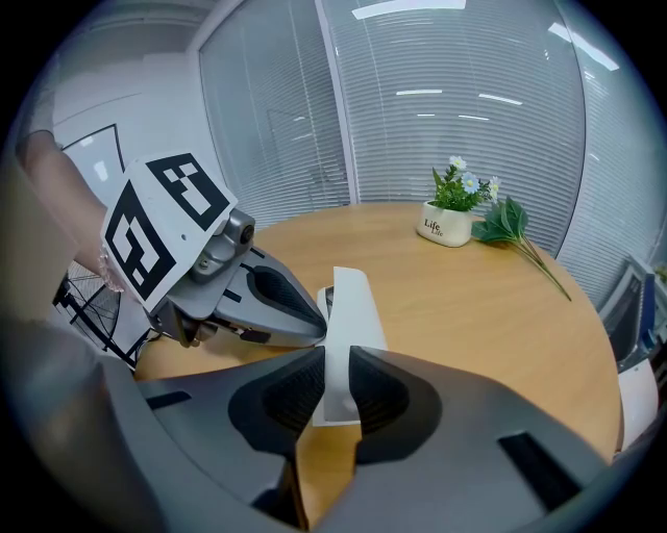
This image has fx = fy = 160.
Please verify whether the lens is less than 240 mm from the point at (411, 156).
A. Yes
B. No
B
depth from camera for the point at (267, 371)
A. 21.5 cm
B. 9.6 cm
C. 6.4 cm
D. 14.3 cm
C
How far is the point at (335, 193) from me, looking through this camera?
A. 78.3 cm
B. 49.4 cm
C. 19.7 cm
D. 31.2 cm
A
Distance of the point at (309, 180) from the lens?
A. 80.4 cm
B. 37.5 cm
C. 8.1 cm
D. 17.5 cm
A
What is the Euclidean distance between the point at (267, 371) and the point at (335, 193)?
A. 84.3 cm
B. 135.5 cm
A
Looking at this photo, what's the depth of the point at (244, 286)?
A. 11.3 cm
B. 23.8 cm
A
